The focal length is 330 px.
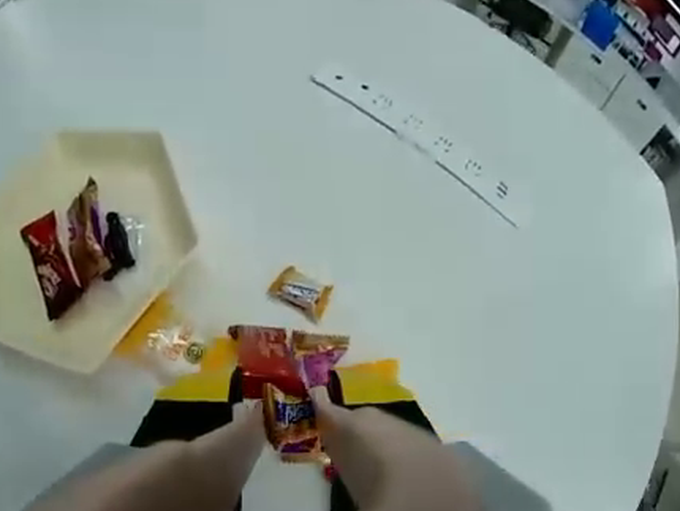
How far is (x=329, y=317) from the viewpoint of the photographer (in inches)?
9.41

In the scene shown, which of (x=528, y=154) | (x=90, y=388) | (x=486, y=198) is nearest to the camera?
(x=90, y=388)

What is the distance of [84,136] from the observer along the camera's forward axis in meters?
0.220

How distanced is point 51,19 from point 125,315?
2.102 ft

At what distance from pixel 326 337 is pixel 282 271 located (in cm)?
5.9

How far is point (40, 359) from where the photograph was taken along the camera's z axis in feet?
0.538

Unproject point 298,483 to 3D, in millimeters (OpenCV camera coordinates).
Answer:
(-21, 147, 183)

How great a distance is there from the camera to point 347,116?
0.340 metres

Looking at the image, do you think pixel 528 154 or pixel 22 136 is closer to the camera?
pixel 22 136

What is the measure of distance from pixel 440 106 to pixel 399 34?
0.649 ft

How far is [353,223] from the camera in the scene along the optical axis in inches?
11.00

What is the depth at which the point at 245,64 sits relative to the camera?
350 millimetres

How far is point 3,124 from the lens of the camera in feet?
0.762

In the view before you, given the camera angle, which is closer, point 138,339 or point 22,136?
point 138,339

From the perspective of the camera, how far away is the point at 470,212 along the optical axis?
31.9 cm

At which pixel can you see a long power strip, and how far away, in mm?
(415, 141), 347 mm

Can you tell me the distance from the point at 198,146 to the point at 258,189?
0.243ft

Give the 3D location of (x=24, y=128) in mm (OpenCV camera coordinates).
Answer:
(-347, -139, 237)

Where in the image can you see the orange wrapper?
(291, 421)
